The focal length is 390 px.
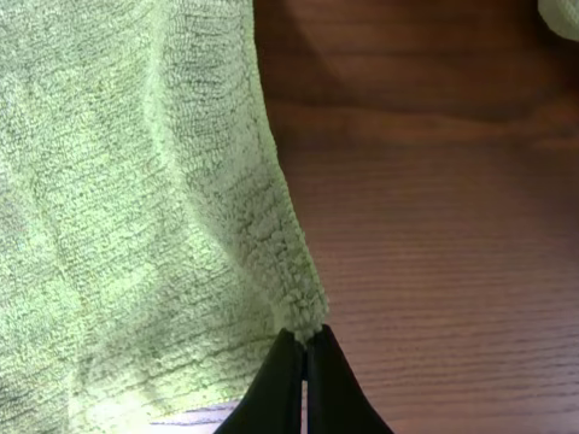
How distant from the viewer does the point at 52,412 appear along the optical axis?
18.0 cm

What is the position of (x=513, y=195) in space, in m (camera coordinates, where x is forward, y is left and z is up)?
(0.210, -0.123, 0.012)

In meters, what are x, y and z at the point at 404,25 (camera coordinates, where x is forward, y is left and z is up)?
(0.203, -0.061, 0.101)

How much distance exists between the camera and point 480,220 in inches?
8.25

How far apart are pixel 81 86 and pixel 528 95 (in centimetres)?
22.6

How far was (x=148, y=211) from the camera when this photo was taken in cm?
17.7

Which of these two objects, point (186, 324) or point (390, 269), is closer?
point (186, 324)

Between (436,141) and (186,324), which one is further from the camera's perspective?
(436,141)

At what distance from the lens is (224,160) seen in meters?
0.150

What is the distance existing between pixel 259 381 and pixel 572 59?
0.808 ft

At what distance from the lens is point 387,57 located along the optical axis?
203mm

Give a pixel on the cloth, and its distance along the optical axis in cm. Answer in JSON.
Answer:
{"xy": [99, 181], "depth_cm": 17.9}

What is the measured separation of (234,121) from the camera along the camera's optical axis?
0.501ft

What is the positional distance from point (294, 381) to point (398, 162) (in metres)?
0.154

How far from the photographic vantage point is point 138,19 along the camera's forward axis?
0.544ft

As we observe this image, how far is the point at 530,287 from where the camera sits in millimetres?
213

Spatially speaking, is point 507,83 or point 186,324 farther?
point 507,83

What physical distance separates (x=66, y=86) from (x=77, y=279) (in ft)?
0.283
